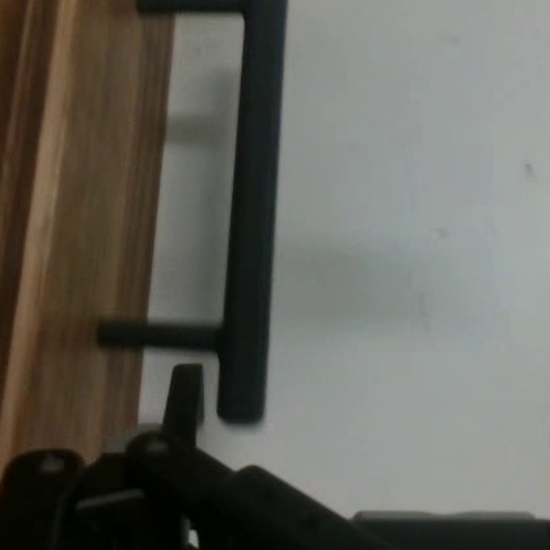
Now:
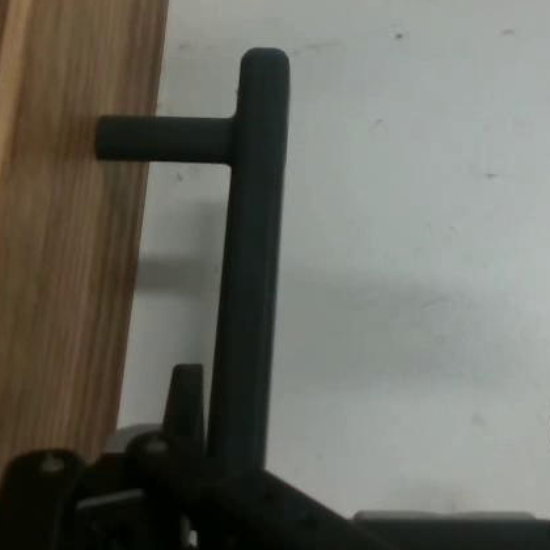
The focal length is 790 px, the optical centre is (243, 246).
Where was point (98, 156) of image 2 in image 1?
[139, 8]
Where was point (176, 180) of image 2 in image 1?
[196, 53]
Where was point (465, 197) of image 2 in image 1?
[439, 60]
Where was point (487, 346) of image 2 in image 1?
[456, 177]
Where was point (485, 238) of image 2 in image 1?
[455, 93]
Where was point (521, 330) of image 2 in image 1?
[484, 164]
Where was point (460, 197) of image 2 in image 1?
[435, 60]
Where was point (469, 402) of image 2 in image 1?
[440, 221]
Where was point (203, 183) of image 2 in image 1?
[220, 57]
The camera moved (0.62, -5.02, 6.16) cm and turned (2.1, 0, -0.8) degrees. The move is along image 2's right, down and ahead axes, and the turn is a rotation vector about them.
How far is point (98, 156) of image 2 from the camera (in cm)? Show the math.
In image 1: (139, 8)
Lens distortion: small
Without the rotation = (139, 8) rotated by (-2.1, 0, 0.8) degrees = (143, 38)
Parallax in y = 38 - 156 = -118 px
Pixels from centre = 38 - 246 = -208 px
Depth = (focal length * move down - pixels from centre * move ahead) / parallax = (790 * (-5.02) - (-208) * 6.16) / (-118) = (-3965.8 - (-1281.28)) / (-118) = -2684.52 / (-118) = 22.8 cm
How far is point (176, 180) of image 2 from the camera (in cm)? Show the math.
In image 1: (196, 53)
Lens distortion: small
Without the rotation = (196, 53) rotated by (-2.1, 0, 0.8) degrees = (199, 83)
Parallax in y = 83 - 180 = -97 px
Pixels from centre = 83 - 246 = -163 px
Depth = (focal length * move down - pixels from centre * move ahead) / parallax = (790 * (-5.02) - (-163) * 6.16) / (-97) = (-3965.8 - (-1004.08)) / (-97) = -2961.72 / (-97) = 30.5 cm
